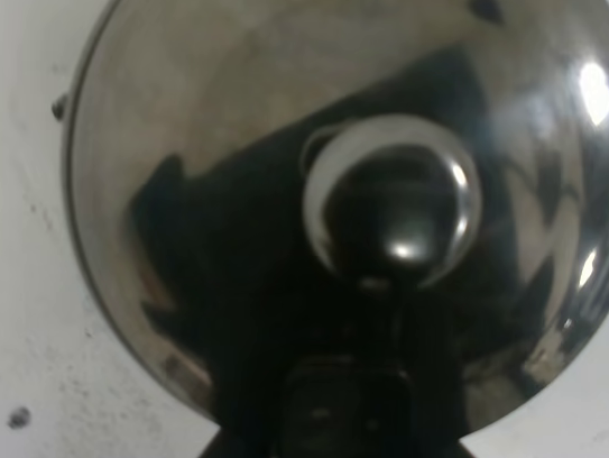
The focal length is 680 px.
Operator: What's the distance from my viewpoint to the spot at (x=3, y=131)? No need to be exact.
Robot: 235 mm
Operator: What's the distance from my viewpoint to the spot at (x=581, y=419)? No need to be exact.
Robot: 244 mm
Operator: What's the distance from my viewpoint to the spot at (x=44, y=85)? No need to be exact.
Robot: 234 mm
